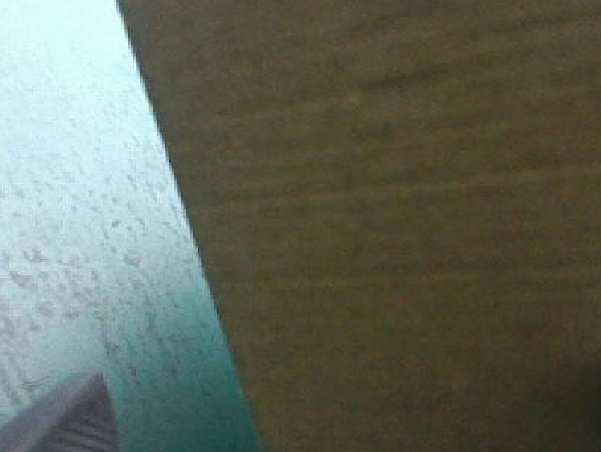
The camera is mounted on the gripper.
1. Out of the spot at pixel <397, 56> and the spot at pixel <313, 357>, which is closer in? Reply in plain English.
The nearer one is the spot at pixel <397, 56>.
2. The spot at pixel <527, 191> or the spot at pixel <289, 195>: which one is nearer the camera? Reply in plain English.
That's the spot at pixel <527, 191>.
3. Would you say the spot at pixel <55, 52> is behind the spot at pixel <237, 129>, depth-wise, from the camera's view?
yes
